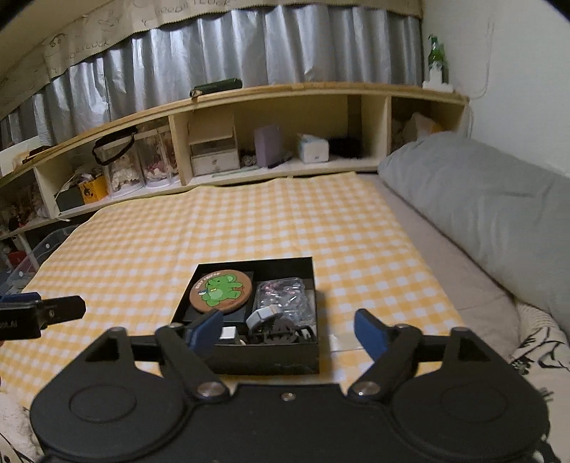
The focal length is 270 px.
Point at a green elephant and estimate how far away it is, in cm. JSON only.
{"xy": [218, 290], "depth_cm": 38.5}
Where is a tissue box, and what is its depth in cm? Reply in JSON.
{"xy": [313, 148], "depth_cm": 86.3}
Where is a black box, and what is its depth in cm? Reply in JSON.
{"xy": [230, 359], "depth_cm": 29.8}
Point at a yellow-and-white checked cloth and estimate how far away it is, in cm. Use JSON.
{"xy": [131, 261], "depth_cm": 54.6}
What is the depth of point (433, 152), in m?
0.657
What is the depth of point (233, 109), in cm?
89.5
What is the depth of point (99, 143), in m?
0.743
